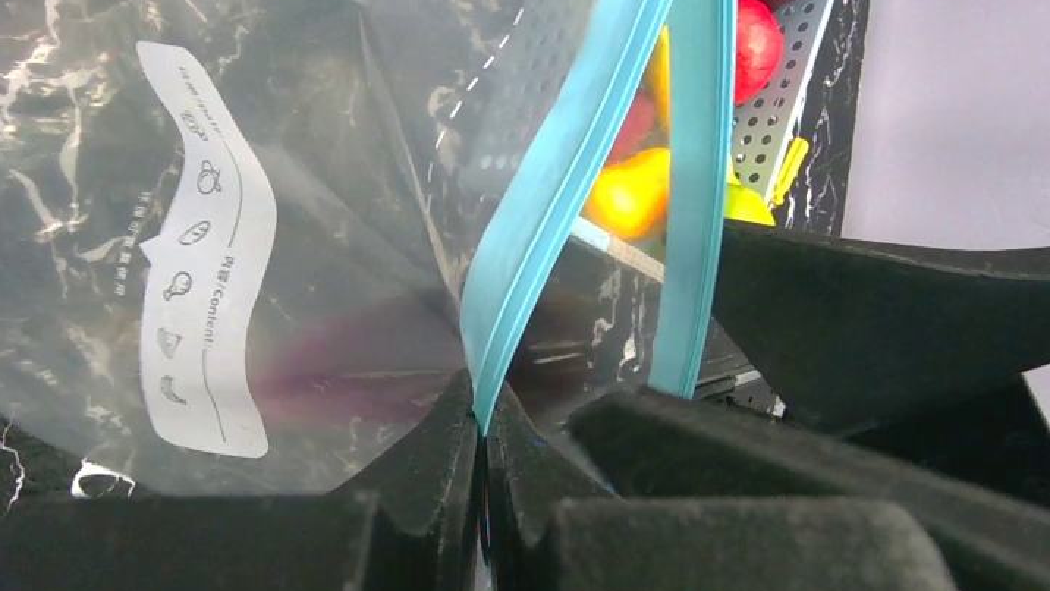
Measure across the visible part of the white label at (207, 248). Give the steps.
True size ≈ 18.9 cm
Opposite edges: (205, 73), (210, 453)
Size in the image = √((210 - 205)² + (453 - 73)²) = 380 px
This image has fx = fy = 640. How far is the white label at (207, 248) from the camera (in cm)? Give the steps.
Distance = focal length · true size / size in the image = 640 · 18.9 / 380 = 31.8 cm
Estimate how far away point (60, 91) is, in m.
0.267
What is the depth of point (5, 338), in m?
0.271
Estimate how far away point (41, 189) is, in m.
0.270
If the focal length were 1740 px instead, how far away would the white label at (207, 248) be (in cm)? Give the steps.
Distance = focal length · true size / size in the image = 1740 · 18.9 / 380 = 86.5 cm
